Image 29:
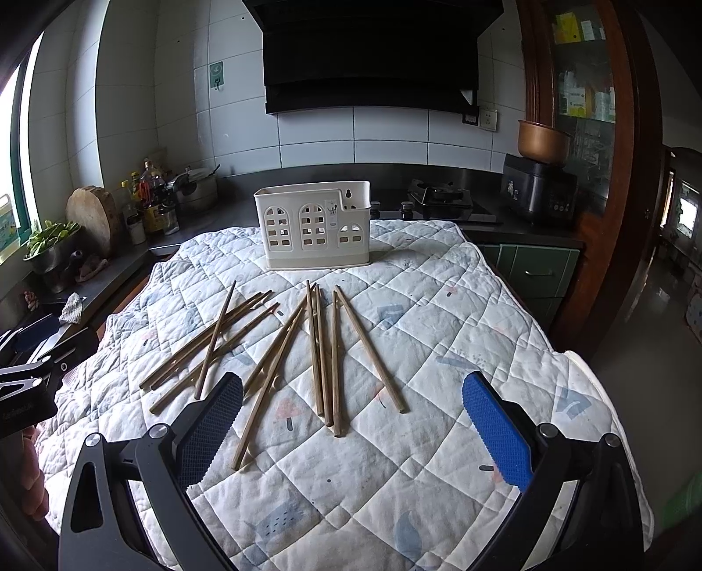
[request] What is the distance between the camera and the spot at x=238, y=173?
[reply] 1098 millimetres
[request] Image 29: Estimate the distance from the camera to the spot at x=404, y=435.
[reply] 221 millimetres
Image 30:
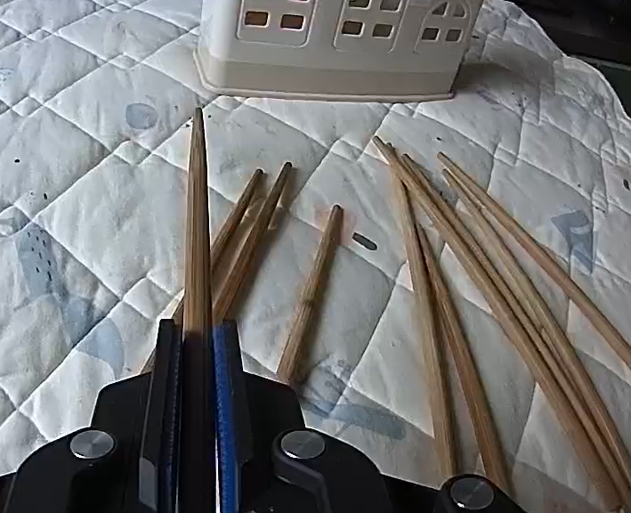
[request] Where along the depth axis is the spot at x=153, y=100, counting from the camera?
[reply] 311 millimetres
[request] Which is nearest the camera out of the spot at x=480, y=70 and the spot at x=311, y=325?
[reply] the spot at x=311, y=325
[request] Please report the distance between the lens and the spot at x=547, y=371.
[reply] 237 millimetres
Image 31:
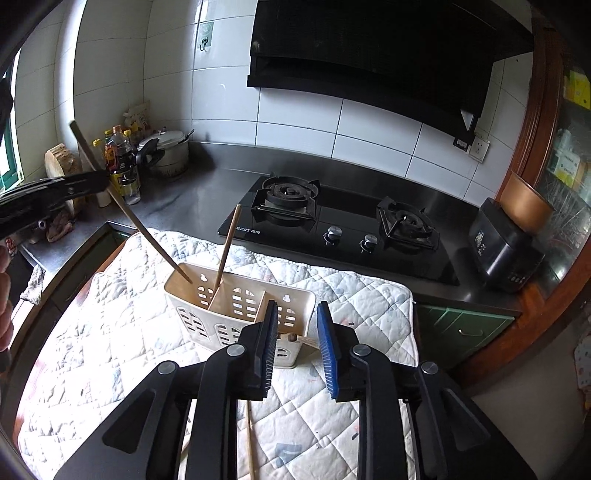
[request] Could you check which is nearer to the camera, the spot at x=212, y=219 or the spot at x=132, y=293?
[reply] the spot at x=132, y=293
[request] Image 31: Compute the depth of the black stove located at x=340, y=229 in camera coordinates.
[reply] 646 millimetres
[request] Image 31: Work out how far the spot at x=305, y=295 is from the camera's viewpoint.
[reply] 293 millimetres
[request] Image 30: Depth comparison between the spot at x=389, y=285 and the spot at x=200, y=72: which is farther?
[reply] the spot at x=200, y=72
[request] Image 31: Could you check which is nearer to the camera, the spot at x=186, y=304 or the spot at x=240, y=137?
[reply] the spot at x=186, y=304
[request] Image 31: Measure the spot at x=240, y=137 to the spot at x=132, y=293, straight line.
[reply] 776 millimetres
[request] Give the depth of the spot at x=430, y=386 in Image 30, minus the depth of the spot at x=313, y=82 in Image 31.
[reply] -421 millimetres
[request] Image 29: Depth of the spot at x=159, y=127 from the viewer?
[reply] 900 millimetres
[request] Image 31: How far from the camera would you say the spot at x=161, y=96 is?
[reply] 774 millimetres
